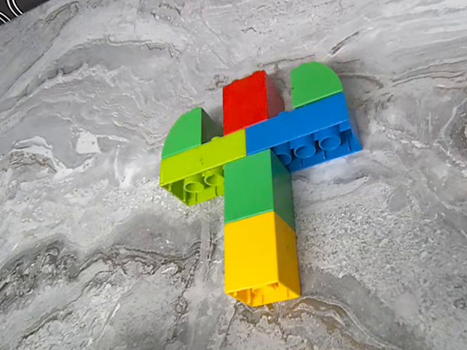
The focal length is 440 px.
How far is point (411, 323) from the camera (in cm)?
22.1
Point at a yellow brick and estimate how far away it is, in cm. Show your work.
Location: (260, 239)
Opposite edges: (256, 215), (264, 304)
Apparent size = sqrt((264 - 256)^2 + (304 - 215)^2) = 89 px
Actual size: about 5.0 cm
Depth = focal length * actual size / apparent size = 440 * 5.0 / 89 = 24.7 cm
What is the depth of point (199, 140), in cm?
28.3
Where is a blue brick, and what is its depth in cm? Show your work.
Location: (308, 134)
Opposite edges: (252, 154), (350, 121)
Apparent size = sqrt((350 - 252)^2 + (154 - 121)^2) = 103 px
Actual size: about 6.0 cm
Depth = focal length * actual size / apparent size = 440 * 6.0 / 103 = 25.6 cm
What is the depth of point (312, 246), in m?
0.258
